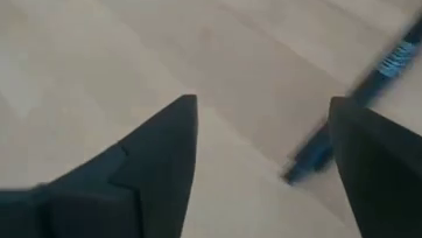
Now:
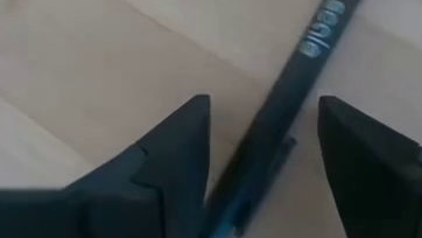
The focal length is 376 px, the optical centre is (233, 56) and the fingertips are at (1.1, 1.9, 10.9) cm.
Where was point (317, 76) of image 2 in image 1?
[391, 91]
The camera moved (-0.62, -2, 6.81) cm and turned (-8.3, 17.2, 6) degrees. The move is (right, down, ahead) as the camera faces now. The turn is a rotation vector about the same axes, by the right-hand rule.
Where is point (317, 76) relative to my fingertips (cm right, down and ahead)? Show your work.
Match in image 1: (391, 91)
Lens distortion: small
With the camera's turn undone = (391, 91) rotated by (8.3, -17.2, -6) degrees = (270, 26)
Parallax in y = 26 - 76 = -50 px
Pixels from centre = 26 - 56 = -30 px
Depth = (focal length · move down - pixels from centre · move ahead) / parallax = (376 · (-2) - (-30) · 6.81) / (-50) = (-752 - (-204.3)) / (-50) = -547.7 / (-50) = 11.0 cm
Right of the camera = (x - centre x) · depth / focal length = (317 - 233) · 11.0 / 376 = 2.5 cm
Down from the camera = (y - centre y) · depth / focal length = (76 - 56) · 11.0 / 376 = 0.6 cm
From the fingertips = (right, down, depth) - fingertips = (2.5, 0.6, 11.0) - (1.1, 1.9, 10.9) = (1.4, -1.3, 0.1) cm
Would closing now pinch that exact spot? maybe
